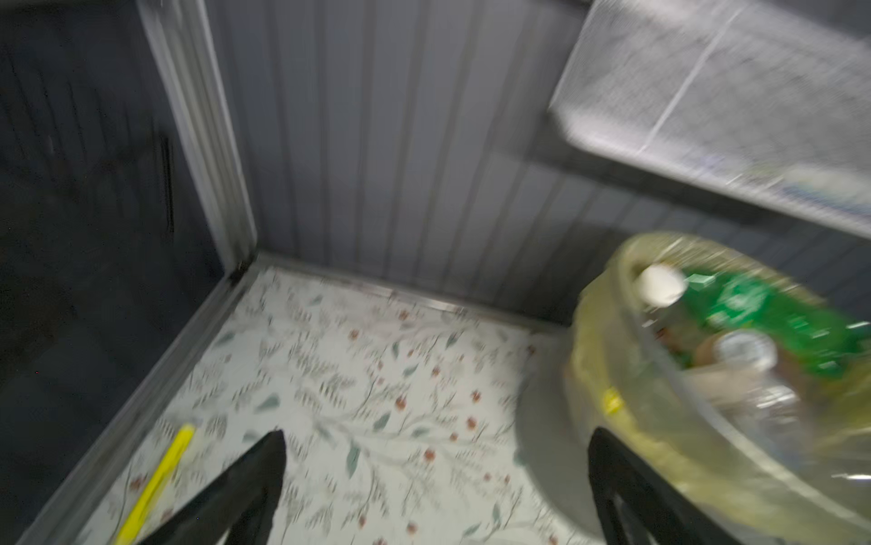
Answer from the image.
(1) Tell me the along-axis distance from the gripper's tips to the yellow marker near [183, 441]. Measure in inches. Just the number.
Solution: 6.4
(2) What's the left-right separation from the fingertips to the yellow marker near [183, 441] (inches)?
Solution: left by 11.2
